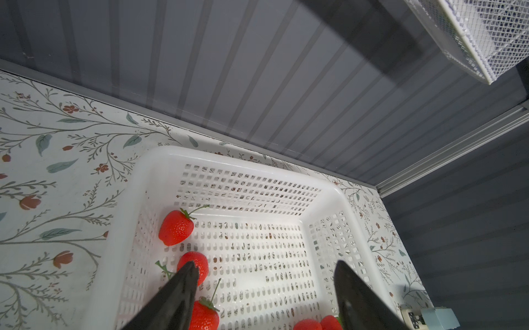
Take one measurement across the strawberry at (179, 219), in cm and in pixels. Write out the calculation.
Physical size ≈ 3.7 cm
Opposite edges: (169, 213), (193, 228)
Size in pixels = √((193 − 169)² + (228 − 213)²) = 28 px
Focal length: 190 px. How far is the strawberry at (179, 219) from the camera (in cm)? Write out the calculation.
Depth = focal length × physical size ÷ size in pixels = 190 × 3.7 ÷ 28 = 25.1 cm
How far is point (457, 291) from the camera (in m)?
0.515
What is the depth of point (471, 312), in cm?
48.4
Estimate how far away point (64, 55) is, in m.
0.299
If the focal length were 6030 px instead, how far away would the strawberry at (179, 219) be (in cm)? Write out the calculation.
Depth = focal length × physical size ÷ size in pixels = 6030 × 3.7 ÷ 28 = 796.8 cm
